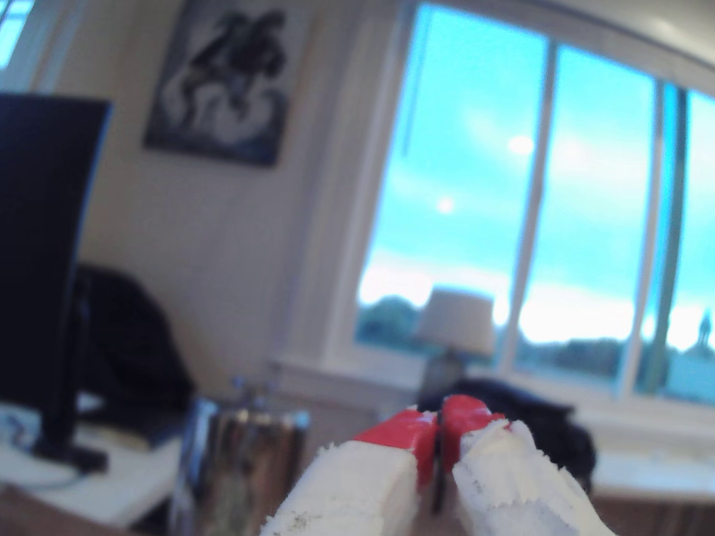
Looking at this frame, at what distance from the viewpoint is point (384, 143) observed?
1530mm

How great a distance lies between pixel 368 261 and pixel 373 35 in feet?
1.926

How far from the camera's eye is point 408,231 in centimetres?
158.0

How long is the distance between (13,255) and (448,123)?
1.224 metres

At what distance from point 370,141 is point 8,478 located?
3.948 ft

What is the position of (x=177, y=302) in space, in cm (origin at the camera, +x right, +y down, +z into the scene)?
(-43.3, 8.2, 149.1)

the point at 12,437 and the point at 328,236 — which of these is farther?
the point at 328,236

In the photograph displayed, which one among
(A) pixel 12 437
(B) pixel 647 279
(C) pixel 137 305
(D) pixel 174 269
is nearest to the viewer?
(A) pixel 12 437

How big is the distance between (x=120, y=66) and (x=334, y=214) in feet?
2.352

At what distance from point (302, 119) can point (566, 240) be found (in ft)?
2.437

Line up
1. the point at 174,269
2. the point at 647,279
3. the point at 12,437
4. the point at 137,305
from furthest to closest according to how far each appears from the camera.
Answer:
the point at 647,279 > the point at 174,269 > the point at 137,305 > the point at 12,437

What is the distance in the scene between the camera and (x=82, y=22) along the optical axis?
1.528m

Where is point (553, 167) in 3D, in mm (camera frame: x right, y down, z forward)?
(517, -271, 1619)

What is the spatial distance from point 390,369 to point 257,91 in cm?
76.8

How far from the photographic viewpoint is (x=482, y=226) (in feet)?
5.231

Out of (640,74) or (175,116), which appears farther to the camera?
(640,74)

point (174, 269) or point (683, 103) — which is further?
point (683, 103)

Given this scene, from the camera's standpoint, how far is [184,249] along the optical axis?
150.0 centimetres

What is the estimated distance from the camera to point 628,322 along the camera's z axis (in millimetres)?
1603

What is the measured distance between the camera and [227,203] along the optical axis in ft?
4.958

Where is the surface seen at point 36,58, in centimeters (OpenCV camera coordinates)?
(-93.1, -61.0, 151.5)

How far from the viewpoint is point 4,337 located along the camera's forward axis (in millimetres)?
599

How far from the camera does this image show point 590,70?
1.644 meters
